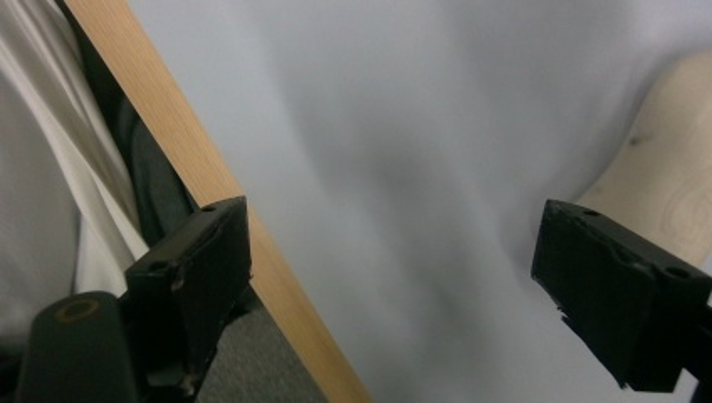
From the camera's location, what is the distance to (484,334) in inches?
6.72

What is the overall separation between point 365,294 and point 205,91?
112mm

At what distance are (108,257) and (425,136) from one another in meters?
0.197

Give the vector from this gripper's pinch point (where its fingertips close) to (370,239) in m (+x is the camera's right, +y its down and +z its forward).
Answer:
(-0.002, 0.010, 0.048)

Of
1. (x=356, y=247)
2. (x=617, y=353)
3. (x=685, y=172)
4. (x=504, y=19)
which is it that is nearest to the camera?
(x=617, y=353)

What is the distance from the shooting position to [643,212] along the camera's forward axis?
11.6 centimetres

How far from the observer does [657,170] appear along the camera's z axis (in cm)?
11.4

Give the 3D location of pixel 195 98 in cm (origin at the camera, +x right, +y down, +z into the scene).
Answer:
(-6.5, -4.2, 14.9)

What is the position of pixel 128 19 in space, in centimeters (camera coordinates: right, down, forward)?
(-9.0, -7.2, 14.3)

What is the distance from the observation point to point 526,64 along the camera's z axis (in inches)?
5.32

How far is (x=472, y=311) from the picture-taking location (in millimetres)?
167

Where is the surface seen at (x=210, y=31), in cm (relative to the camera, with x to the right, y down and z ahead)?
(-5.6, -6.6, 14.1)

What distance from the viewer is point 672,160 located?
4.40 inches

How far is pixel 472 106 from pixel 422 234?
0.184ft

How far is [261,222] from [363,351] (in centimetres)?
8.1

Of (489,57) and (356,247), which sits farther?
(356,247)

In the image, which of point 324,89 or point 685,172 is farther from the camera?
point 324,89

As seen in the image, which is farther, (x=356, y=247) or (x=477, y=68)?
(x=356, y=247)

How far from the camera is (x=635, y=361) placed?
62mm

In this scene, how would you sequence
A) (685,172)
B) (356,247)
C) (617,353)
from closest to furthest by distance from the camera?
(617,353) < (685,172) < (356,247)

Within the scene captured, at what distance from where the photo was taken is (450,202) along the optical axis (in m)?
0.153

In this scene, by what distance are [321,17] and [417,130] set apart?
0.056m

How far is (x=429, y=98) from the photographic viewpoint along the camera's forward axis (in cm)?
14.1

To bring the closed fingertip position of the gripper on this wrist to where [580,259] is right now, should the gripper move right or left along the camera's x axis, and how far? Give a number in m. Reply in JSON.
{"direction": "right", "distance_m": 0.038}

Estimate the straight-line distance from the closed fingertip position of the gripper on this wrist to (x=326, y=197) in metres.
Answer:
0.050

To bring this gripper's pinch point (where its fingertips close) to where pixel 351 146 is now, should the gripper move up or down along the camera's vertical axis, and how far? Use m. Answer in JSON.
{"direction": "up", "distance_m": 0.029}

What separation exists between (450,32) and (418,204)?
0.220 ft
